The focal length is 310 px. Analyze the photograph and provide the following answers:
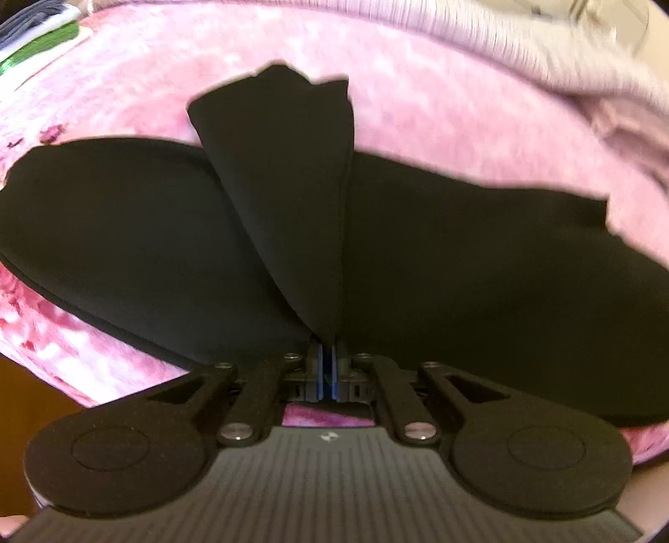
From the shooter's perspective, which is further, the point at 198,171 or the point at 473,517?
the point at 198,171

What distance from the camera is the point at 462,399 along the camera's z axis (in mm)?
71

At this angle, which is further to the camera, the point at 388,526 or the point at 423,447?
the point at 423,447

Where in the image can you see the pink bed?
[418,113]

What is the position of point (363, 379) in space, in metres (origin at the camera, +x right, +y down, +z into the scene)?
(0.012, 0.038, 0.103)

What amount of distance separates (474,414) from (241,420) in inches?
2.16

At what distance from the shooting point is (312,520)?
0.038 meters

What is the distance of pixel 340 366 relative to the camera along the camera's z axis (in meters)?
0.112

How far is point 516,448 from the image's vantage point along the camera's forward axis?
0.048 meters

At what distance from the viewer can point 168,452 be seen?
49 mm

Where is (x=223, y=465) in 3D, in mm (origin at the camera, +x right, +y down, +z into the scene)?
(-20, 38, 49)

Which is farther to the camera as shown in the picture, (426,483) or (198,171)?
(198,171)

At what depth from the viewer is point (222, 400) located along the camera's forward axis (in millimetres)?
81

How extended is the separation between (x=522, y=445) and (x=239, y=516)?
0.057m

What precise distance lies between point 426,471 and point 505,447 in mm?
18

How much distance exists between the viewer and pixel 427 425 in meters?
0.062

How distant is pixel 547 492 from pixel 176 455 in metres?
0.071

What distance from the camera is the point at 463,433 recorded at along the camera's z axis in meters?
0.057
